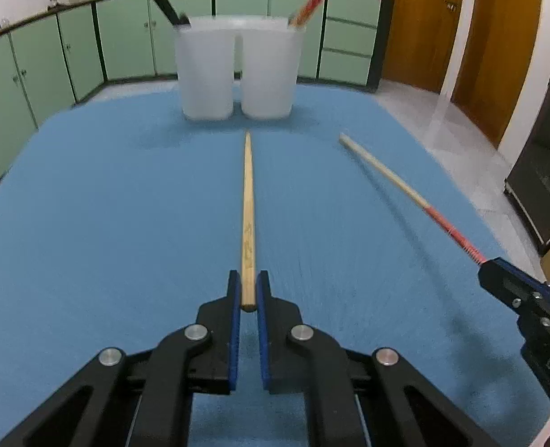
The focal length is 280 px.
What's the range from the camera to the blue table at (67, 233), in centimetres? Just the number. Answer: 18.8
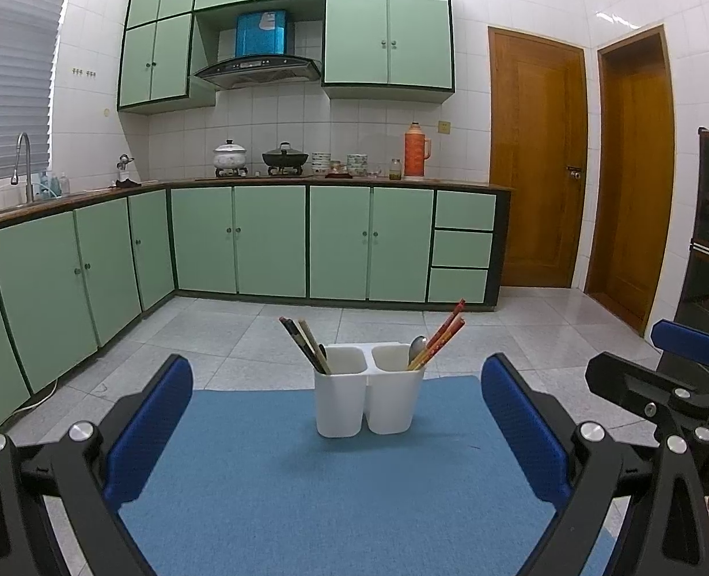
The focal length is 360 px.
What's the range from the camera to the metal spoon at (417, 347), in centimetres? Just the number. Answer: 49.3
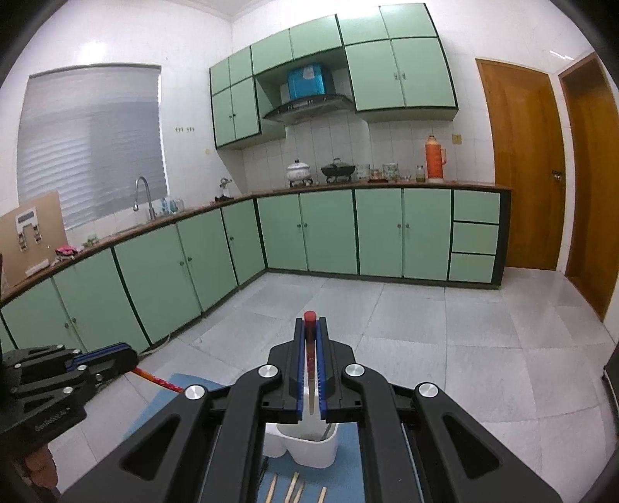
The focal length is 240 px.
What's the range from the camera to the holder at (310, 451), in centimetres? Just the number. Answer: 22.1
